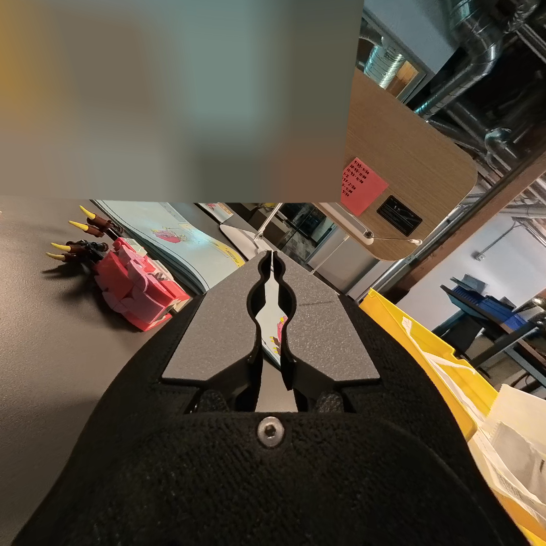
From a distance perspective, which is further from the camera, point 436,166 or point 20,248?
point 436,166

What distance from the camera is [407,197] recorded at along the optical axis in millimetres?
401

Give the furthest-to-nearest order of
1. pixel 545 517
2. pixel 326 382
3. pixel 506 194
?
pixel 506 194 > pixel 545 517 > pixel 326 382

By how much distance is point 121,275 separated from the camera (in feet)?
0.509

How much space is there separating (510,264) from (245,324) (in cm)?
606.1

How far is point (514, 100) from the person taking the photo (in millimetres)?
2500

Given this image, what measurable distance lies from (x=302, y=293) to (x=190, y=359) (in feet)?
0.163

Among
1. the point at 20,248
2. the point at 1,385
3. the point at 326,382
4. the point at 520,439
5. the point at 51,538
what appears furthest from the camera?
the point at 520,439

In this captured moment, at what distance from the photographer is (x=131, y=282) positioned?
154 mm

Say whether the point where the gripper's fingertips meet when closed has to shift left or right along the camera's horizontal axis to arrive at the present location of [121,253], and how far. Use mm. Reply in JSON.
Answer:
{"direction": "left", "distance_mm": 106}

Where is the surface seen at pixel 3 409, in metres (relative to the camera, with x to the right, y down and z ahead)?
(-0.112, 0.057, 0.095)

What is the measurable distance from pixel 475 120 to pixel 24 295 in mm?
3946

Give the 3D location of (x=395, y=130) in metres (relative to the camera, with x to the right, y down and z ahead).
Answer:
(0.217, -0.253, 0.407)

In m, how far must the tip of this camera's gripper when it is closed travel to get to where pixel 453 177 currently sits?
0.423

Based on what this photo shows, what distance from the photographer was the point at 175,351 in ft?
0.239

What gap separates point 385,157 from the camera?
40.7 centimetres

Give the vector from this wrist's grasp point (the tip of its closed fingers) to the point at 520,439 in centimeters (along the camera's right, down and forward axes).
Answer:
(26.8, 19.3, 9.4)

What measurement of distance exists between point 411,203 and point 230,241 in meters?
0.327

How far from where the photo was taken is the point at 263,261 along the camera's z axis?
4.72 inches

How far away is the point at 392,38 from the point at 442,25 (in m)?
0.409

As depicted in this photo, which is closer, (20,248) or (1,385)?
(1,385)

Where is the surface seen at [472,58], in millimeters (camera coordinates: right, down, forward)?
(1743, -1877, 2001)

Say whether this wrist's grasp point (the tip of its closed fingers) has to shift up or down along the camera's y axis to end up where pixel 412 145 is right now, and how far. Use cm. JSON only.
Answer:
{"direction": "up", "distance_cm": 21.0}

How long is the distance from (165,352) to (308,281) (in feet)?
0.208

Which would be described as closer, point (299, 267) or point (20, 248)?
point (299, 267)

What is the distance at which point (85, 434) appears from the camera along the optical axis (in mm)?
54

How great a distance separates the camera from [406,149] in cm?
40.4
